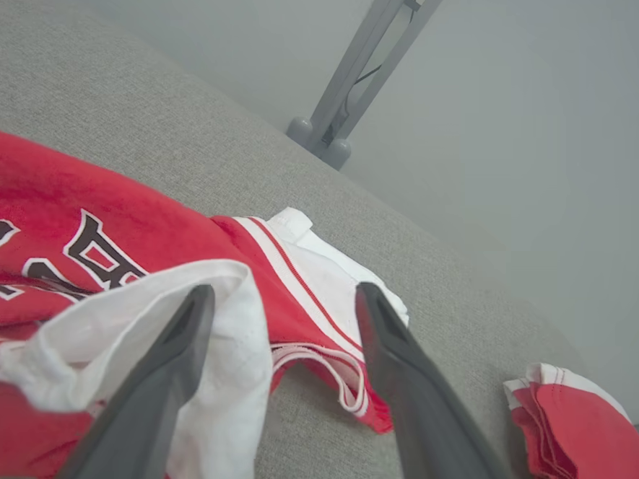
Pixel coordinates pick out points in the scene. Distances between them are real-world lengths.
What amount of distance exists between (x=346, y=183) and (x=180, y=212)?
21.6cm

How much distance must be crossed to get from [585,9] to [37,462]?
616mm

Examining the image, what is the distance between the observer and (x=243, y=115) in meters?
0.337

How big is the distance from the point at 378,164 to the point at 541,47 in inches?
10.56

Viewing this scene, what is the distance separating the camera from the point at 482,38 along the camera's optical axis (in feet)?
1.559

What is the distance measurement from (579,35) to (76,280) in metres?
0.576

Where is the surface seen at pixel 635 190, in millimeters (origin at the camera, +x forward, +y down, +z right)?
(539, -69, 445)

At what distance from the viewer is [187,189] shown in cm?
23.2

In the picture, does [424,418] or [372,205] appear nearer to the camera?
[424,418]

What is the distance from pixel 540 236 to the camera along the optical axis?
633 millimetres

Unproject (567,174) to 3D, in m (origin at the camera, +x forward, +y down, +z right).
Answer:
(0.555, -0.095, 0.361)

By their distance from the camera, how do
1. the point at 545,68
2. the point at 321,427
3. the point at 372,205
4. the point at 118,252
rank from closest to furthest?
the point at 118,252 < the point at 321,427 < the point at 372,205 < the point at 545,68

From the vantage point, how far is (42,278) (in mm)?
132

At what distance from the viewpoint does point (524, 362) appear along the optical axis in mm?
324

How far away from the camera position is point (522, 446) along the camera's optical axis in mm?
259

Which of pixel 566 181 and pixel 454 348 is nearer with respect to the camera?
pixel 454 348

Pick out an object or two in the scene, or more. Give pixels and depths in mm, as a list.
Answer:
- folded red-and-white cloth (577,429): 229 mm

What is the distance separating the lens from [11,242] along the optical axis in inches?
5.35
